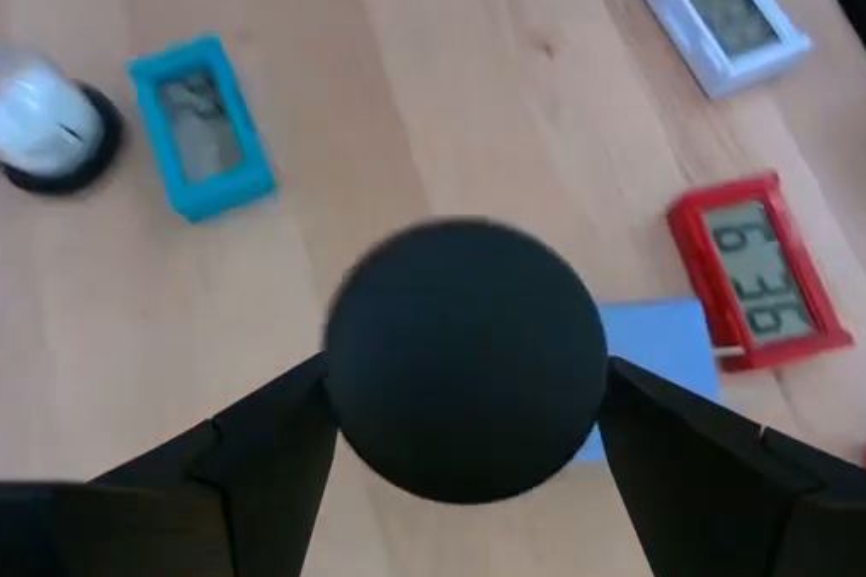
### Would pulling the blue clock seen at (203, 137) toward the red clock seen at (752, 269) mean dragging it to the left in the image?
No

### Which way, left or right, is the correct direction to pan the camera to centre the red clock seen at (752, 269)?
Right

### Would moving the blue clock seen at (203, 137) rightward in the camera view bring it horizontally closer to the white clock seen at (737, 38)?
Yes

